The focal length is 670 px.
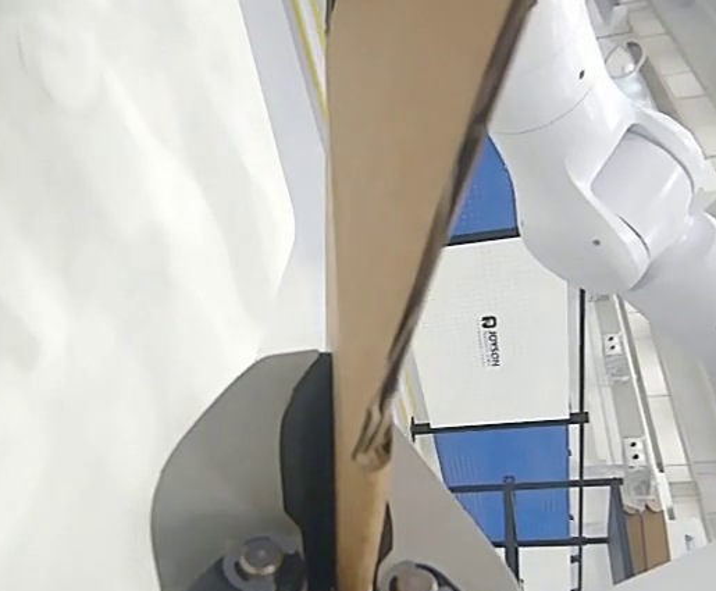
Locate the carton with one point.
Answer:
[412, 86]

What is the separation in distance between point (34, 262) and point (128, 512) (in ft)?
0.484

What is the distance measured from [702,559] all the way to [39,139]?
469 mm

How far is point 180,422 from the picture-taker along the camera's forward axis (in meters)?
0.442

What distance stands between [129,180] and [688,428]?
5.382m

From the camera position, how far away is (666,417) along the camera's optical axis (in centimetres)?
507.7

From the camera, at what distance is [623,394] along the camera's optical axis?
5.053 meters

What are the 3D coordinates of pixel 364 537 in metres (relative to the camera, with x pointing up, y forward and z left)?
(-0.034, 0.091, -0.001)

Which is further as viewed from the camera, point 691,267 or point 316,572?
point 691,267

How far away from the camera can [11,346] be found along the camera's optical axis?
29.2cm

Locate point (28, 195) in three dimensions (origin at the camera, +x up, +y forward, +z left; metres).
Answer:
(0.047, 0.320, 0.156)

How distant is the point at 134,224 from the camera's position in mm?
414

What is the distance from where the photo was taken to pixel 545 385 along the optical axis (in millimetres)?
3665

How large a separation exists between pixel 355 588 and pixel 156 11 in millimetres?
466

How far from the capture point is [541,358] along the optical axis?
358.8 centimetres

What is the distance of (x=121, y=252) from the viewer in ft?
1.302
